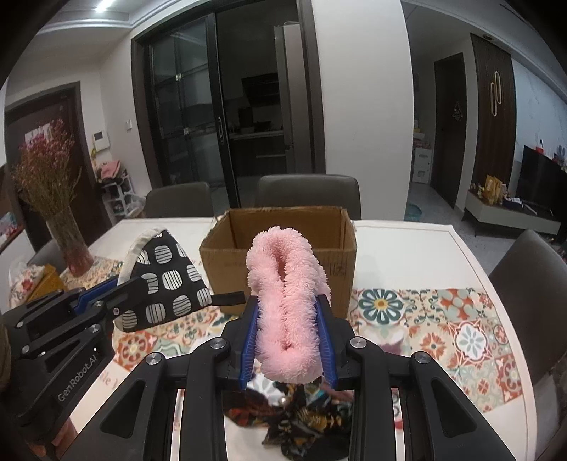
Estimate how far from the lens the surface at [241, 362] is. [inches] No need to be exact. 3
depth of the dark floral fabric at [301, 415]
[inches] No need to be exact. 8
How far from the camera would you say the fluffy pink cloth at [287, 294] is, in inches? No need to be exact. 4
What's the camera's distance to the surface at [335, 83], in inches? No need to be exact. 41
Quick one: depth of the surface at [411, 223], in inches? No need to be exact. 24
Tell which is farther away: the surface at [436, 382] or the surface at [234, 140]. surface at [234, 140]
